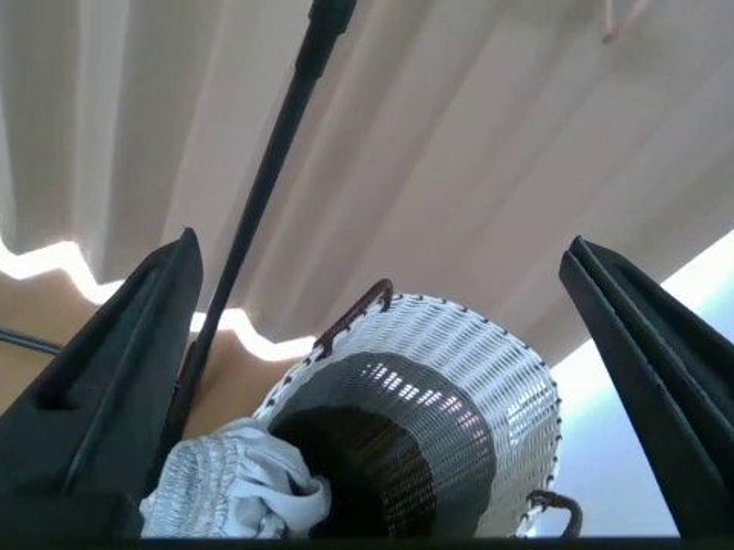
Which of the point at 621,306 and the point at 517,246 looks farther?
the point at 517,246

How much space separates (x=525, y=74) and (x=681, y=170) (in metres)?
0.336

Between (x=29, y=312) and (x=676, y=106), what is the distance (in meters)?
1.144

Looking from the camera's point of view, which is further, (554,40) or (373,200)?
(373,200)

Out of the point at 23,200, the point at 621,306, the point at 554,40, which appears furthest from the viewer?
the point at 23,200

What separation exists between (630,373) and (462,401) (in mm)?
708

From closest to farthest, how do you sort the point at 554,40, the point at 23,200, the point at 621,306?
the point at 621,306, the point at 554,40, the point at 23,200

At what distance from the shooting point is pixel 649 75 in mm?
734

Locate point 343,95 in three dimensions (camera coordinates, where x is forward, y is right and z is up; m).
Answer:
(0.748, -0.034, 0.272)

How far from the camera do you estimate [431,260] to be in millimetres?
999

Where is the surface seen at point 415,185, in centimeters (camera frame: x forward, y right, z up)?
(86.8, 8.6, 15.6)

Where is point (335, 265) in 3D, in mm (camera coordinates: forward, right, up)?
(1021, -62, 20)

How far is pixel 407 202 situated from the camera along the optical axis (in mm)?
896

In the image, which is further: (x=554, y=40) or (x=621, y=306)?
(x=554, y=40)

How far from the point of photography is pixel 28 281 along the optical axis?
909mm

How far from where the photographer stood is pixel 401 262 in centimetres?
100.8

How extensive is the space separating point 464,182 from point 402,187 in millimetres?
106

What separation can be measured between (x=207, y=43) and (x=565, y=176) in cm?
61.5

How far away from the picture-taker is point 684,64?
72.2cm

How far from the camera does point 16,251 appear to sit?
927mm

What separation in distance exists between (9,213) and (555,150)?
3.237ft

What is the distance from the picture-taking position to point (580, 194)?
0.890m

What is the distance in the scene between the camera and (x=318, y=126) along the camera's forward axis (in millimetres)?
789
